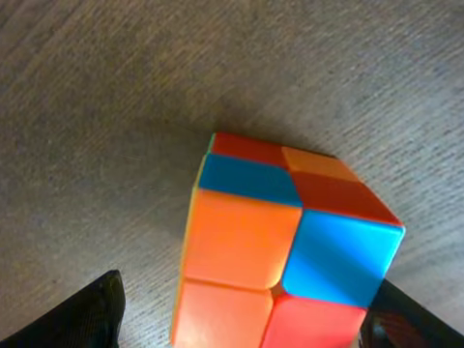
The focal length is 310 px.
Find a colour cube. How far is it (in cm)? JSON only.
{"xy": [295, 235], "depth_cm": 7.2}
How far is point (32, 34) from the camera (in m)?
0.10
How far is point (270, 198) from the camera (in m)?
0.07
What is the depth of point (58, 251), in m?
0.14
